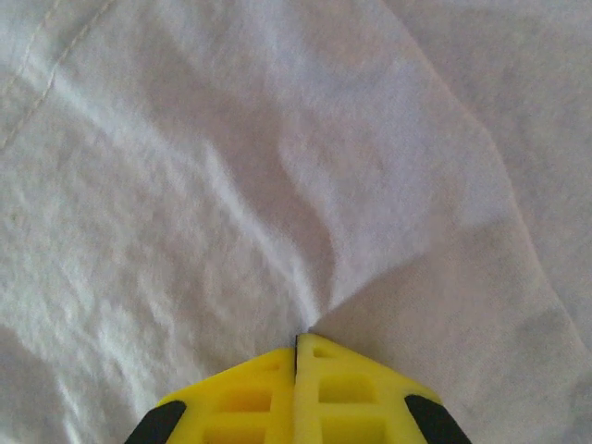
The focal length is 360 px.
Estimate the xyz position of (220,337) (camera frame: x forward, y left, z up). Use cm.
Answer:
(9.6, 1.9, -3.0)

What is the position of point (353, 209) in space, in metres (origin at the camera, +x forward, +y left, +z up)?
(0.089, -0.015, 0.003)

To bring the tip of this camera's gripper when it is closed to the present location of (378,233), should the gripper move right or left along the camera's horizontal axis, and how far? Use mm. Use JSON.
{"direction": "right", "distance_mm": 20}

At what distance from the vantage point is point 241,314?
9.4cm

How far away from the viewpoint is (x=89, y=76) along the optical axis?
85 millimetres

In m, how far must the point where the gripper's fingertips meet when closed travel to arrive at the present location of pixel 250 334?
0.013

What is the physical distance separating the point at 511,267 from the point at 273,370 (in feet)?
0.209

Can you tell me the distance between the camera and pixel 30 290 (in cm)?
9.5

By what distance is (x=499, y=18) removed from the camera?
0.262 ft

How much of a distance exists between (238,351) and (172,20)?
0.270 feet

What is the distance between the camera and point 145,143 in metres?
0.087

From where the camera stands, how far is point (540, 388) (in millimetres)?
96

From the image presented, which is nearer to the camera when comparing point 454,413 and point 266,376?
point 266,376

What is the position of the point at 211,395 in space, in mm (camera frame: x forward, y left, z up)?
(68, 15, -32)

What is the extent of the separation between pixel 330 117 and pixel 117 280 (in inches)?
2.66

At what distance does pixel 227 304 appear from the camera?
94mm

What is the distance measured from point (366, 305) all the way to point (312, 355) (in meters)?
0.020

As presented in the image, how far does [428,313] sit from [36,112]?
4.29 inches

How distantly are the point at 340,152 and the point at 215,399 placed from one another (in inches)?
2.33

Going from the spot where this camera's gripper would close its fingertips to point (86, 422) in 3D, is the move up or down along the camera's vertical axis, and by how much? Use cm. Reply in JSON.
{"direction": "down", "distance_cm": 2.2}

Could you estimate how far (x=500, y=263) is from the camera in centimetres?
9.0

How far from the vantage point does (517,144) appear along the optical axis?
85 mm

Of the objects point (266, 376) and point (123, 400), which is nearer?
point (266, 376)

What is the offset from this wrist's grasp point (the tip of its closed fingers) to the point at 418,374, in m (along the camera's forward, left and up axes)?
(0.003, -0.033, -0.006)
